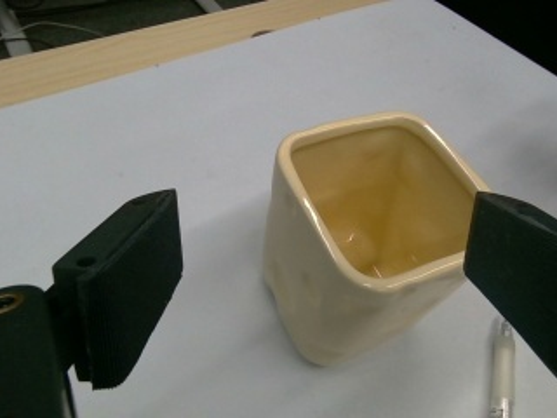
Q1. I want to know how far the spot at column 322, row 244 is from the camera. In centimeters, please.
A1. Approx. 13.7 cm

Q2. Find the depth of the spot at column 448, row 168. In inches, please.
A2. Approx. 6.8 in

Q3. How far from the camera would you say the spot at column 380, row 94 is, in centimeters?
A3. Approx. 36.8 cm

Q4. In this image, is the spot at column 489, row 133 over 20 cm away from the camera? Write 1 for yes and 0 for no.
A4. 1

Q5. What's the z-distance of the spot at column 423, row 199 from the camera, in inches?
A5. Approx. 7.7 in

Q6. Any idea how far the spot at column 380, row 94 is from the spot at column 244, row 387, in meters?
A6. Approx. 0.290 m

